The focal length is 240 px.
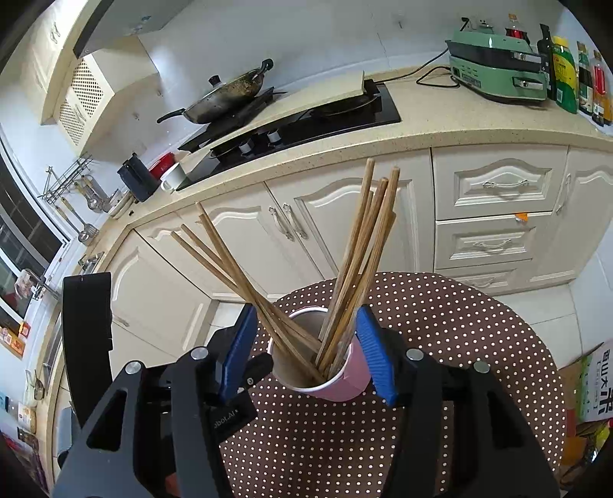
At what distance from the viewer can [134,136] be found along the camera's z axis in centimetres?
110.6

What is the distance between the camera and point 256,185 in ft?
1.896

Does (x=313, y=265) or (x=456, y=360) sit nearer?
(x=456, y=360)

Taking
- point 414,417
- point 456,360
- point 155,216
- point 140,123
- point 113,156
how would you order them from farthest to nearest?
point 113,156, point 140,123, point 155,216, point 456,360, point 414,417

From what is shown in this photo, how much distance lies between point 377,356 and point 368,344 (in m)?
0.012

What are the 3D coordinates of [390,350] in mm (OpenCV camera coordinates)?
(32, 39, 81)

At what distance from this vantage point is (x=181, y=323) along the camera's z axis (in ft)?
3.617

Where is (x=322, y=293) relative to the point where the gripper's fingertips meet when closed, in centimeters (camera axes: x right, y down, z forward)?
(2.4, 2.8, 21.7)

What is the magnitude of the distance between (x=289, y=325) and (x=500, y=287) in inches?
36.05

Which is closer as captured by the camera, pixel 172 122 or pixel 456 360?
pixel 456 360

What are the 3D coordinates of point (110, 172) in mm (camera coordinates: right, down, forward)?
(-1349, -534, 1150)

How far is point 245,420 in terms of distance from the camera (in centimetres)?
9.3

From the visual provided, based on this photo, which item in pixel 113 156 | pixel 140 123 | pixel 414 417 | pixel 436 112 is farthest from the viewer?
pixel 113 156

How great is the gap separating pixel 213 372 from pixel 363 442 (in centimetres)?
22.4

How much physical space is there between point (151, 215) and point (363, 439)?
95.4 cm

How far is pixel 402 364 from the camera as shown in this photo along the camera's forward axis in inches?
2.91

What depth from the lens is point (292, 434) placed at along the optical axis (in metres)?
0.222

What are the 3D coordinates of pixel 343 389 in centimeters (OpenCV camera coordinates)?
(3.5, 13.0, 18.9)

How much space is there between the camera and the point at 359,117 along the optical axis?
502 millimetres

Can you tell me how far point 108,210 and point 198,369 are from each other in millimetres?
1642

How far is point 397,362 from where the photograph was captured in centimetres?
7.5

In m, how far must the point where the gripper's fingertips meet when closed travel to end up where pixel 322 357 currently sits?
0.100

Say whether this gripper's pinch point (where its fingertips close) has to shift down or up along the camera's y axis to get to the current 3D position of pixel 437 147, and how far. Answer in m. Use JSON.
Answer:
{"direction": "up", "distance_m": 0.242}

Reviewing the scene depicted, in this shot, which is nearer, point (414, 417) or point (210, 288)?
point (414, 417)

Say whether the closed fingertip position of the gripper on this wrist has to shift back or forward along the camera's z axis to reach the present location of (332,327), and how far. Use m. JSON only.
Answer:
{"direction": "forward", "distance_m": 0.046}

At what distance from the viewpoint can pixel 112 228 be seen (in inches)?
40.32

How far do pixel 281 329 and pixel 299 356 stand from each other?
0.032 metres
